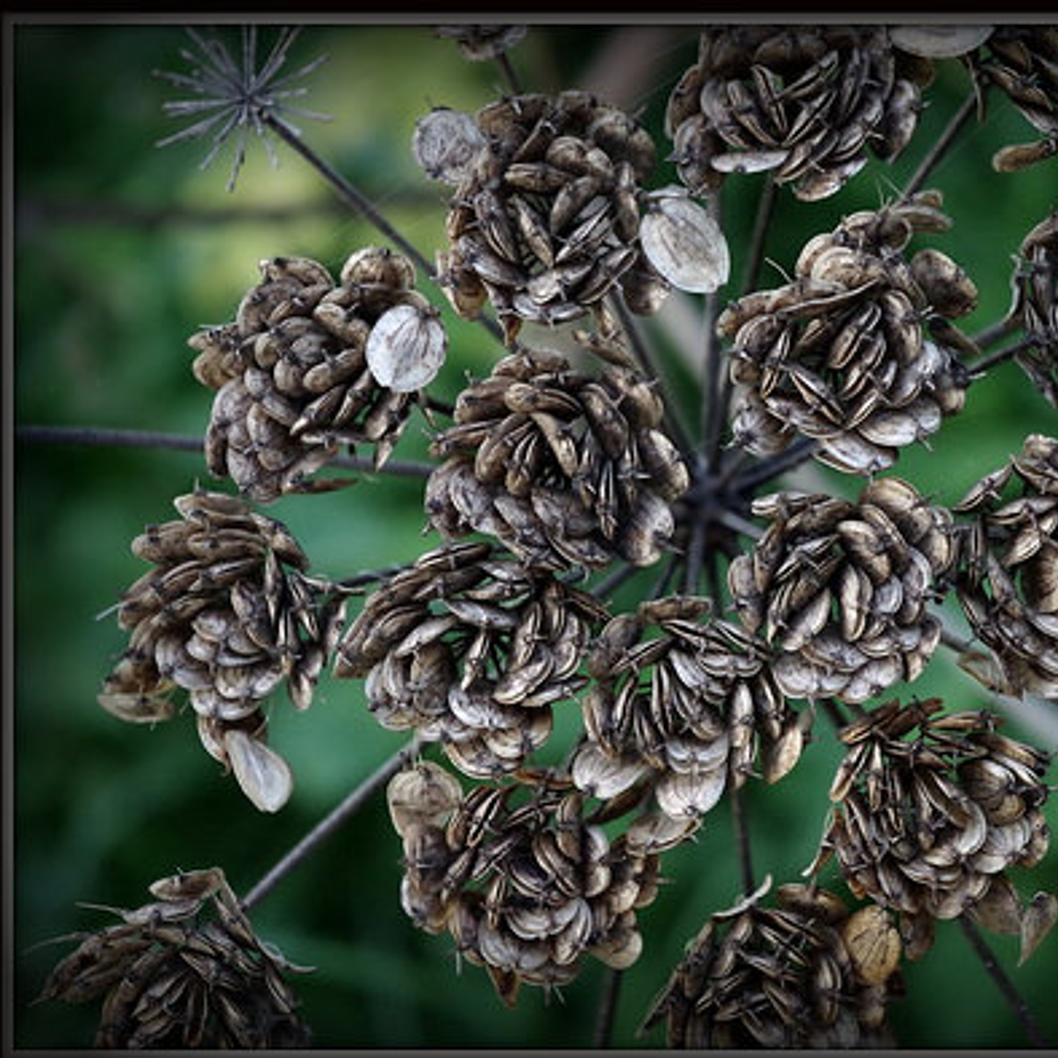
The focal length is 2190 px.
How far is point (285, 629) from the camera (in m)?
0.172
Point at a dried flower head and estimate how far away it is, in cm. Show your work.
Pixel: (224, 632)
Opposite edges: (210, 492), (259, 806)
Size in the image = √((259 - 210)² + (806 - 492)²) = 318 px
Actual size ≈ 2.5 cm
Depth = focal length × actual size / size in the image = 2190 × 2.5 / 318 = 17.2 cm
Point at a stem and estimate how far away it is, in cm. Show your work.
Pixel: (175, 447)
Opposite edges: (14, 430), (428, 468)
Size in the image = √((428 - 14)² + (468 - 430)²) = 416 px
Actual size ≈ 3.5 cm
Depth = focal length × actual size / size in the image = 2190 × 3.5 / 416 = 18.4 cm
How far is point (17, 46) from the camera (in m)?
0.183
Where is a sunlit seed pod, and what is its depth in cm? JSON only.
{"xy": [686, 243], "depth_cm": 16.8}
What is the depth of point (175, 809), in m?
0.207
